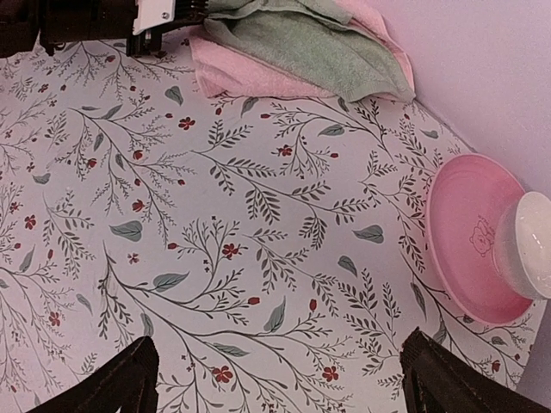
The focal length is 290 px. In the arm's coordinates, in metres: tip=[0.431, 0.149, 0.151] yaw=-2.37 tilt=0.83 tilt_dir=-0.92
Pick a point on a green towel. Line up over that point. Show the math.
Green towel: at (305, 38)
Spot straight below the gripper: (258, 334)
Gap right in the image ≈ 0.049 m
Gap up in the image ≈ 0.308 m
Image right, in the arm's axes = (cos(yaw), sin(yaw)) = (cos(-2.37), sin(-2.37)) = (-0.717, -0.697)
Image up, in the arm's axes = (-sin(yaw), cos(yaw)) = (0.697, -0.717)
Move = gap right × image right + gap up × image up = 0.049 × (-0.717, -0.697) + 0.308 × (0.697, -0.717) = (0.180, -0.255) m
Goal = tip + move = (0.431, 0.149) + (0.180, -0.255) = (0.611, -0.106) m
Length of the move = √(0.180² + (-0.255)²) = 0.312 m
Lined up already (within 0.02 m)? 0.312 ≥ 0.02, so no
